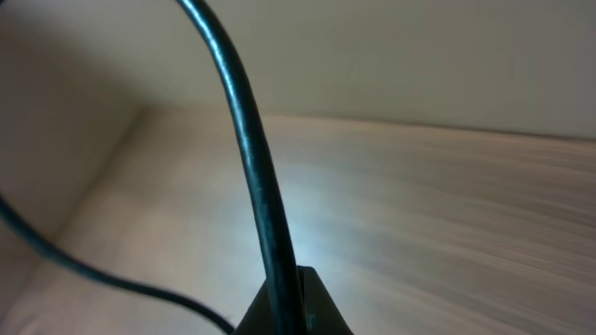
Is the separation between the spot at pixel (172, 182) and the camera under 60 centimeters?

No.

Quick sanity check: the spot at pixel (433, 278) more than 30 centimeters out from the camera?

Yes.

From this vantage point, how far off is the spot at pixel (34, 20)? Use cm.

71.0 centimeters.

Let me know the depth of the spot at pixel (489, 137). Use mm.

432 millimeters.

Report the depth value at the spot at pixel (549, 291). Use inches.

12.9 inches.

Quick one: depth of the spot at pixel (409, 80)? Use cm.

42.3 centimeters.

